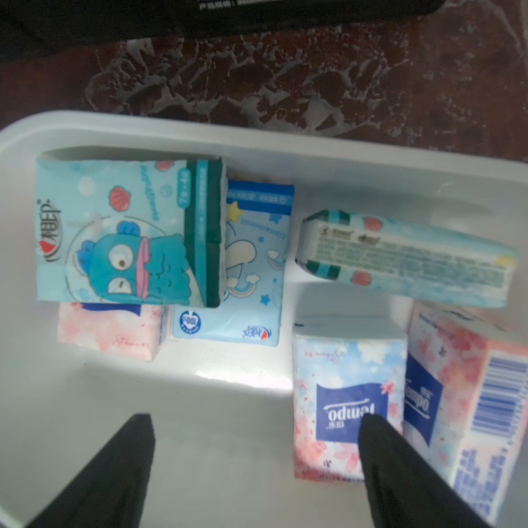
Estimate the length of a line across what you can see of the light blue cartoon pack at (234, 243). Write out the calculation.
Real size: about 7.1 cm
Opposite edges: (224, 340), (241, 181)
Apparent size = sqrt((241 - 224)^2 + (340 - 181)^2) = 160 px
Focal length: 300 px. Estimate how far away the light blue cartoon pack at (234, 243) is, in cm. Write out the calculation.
Depth = focal length * real size / apparent size = 300 * 7.1 / 160 = 13.3 cm
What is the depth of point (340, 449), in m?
0.143
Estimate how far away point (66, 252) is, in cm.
11.3
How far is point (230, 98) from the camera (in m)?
0.162
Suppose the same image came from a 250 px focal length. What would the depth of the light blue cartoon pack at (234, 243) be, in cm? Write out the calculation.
Depth = focal length * real size / apparent size = 250 * 7.1 / 160 = 11.1 cm
